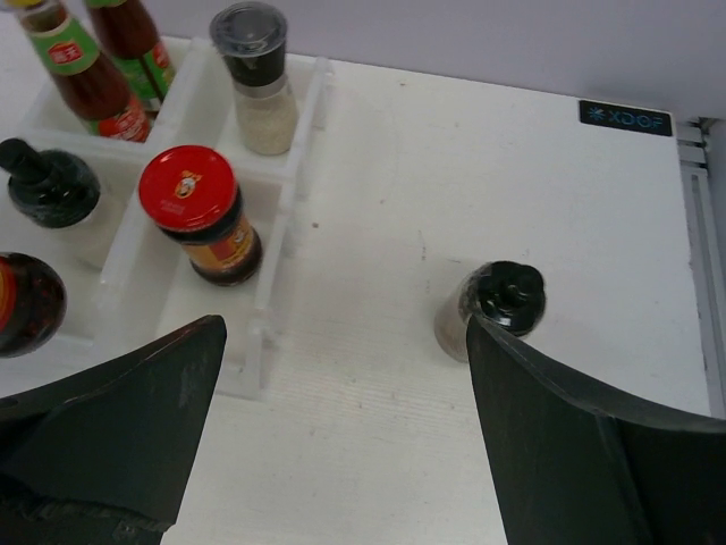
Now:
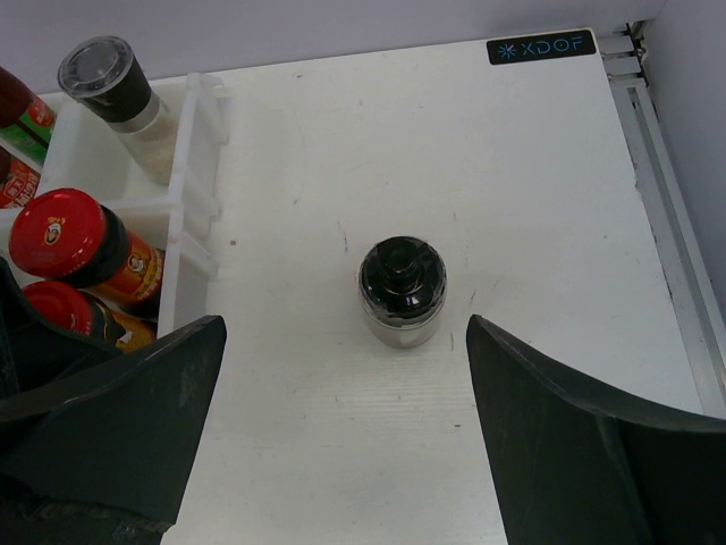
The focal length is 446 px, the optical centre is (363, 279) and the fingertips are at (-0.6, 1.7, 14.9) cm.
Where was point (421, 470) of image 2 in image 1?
[462, 478]
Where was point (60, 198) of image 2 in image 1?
[199, 154]
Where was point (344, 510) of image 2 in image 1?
[385, 502]
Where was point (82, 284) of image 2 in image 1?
[188, 241]
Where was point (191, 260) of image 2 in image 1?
[288, 234]
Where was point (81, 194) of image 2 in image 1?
[218, 157]
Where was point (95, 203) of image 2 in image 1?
[230, 170]
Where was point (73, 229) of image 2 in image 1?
[206, 189]
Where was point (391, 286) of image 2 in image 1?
[501, 305]
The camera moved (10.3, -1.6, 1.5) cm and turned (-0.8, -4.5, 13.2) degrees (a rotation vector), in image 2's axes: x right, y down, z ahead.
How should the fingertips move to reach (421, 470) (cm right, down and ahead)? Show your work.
In image 1: (462, 478)
Lens distortion: small
Without the rotation = (462, 478) rotated by (0.8, 4.5, -13.2) degrees = (542, 443)
Shift in x = 542 - 421 = 121 px
Pixels from centre = 542 - 363 = 179 px
Depth = (focal length * move right - pixels from centre * move ahead) / shift = (446 * 10.3 - 179 * 1.5) / 121 = (4593.8 - 268.5) / 121 = 4325.3 / 121 = 35.7 cm
Right of the camera = (x - centre x) * depth / focal length = (421 - 363) * 35.7 / 446 = 4.6 cm
Down from the camera = (y - centre y) * depth / focal length = (470 - 279) * 35.7 / 446 = 15.3 cm
Offset = (right, down, depth) - fingertips = (4.6, 15.3, 35.7) - (-0.6, 1.7, 14.9) = (5.2, 13.6, 20.8) cm
Would the fingertips close on that exact spot? no
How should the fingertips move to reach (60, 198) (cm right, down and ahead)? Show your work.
In image 1: (199, 154)
Lens distortion: small
Without the rotation = (199, 154) rotated by (0.8, 4.5, -13.2) degrees = (213, 187)
Shift in x = 213 - 60 = 153 px
Pixels from centre = 213 - 363 = -150 px
Depth = (focal length * move right - pixels from centre * move ahead) / shift = (446 * 10.3 - (-150) * 1.5) / 153 = (4593.8 - (-225)) / 153 = 4818.8 / 153 = 31.5 cm
Right of the camera ~ -21.7 cm
Down from the camera ~ -5.8 cm
Offset = (right, down, depth) - fingertips = (-21.7, -5.8, 31.5) - (-0.6, 1.7, 14.9) = (-21.1, -7.5, 16.6) cm
Would the fingertips close on that exact spot? no
